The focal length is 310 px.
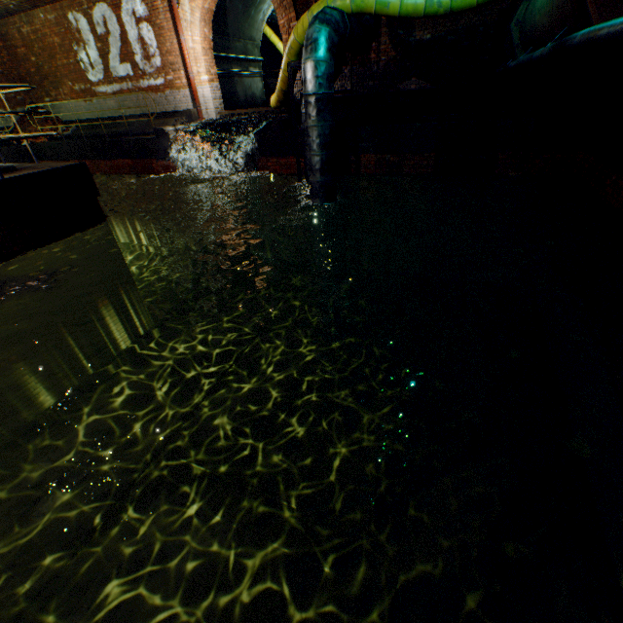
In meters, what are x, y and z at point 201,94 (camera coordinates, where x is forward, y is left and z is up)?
(11.72, 4.16, 8.15)

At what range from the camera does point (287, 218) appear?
10.8m

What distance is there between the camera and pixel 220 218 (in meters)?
12.1

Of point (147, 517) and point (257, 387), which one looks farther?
point (257, 387)

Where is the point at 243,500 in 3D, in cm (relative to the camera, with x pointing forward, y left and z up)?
(568, 123, -345)

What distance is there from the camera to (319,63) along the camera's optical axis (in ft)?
18.0

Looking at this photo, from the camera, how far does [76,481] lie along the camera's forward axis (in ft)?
19.7

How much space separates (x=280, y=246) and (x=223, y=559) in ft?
29.9

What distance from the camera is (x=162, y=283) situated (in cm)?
1268

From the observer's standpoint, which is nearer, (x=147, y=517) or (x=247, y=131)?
(x=147, y=517)

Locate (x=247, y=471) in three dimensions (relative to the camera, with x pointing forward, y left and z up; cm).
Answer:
(612, 125, -315)

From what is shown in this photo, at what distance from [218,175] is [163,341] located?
621cm

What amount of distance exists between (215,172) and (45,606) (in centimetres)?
1119

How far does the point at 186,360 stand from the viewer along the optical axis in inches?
335

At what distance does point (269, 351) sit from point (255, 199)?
543cm

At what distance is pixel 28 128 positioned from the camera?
14375 millimetres

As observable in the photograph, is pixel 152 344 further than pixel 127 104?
No

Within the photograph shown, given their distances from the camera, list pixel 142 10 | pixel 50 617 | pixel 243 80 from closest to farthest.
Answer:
1. pixel 50 617
2. pixel 142 10
3. pixel 243 80

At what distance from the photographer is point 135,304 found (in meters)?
8.21

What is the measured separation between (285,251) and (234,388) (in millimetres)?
5642

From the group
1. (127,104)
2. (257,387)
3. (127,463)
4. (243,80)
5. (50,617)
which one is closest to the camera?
(50,617)

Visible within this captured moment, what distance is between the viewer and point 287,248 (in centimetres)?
1148

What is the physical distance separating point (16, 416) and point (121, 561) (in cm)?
352
